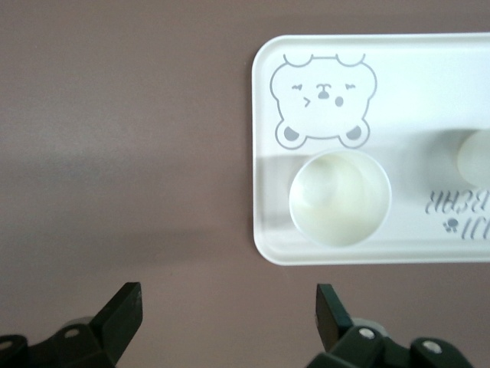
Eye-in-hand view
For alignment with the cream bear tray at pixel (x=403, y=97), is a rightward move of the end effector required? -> Yes.
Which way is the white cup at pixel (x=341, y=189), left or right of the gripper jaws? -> right
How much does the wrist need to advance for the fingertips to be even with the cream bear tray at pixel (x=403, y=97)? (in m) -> 0.14
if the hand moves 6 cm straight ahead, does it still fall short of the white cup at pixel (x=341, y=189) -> Yes.
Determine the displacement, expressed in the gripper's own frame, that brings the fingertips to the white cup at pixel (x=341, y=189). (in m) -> 0.11 to the right; 0.05 up; 0.14 forward
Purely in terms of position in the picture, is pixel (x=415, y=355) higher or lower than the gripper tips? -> Lower.
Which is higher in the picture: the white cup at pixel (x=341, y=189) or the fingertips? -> The white cup at pixel (x=341, y=189).
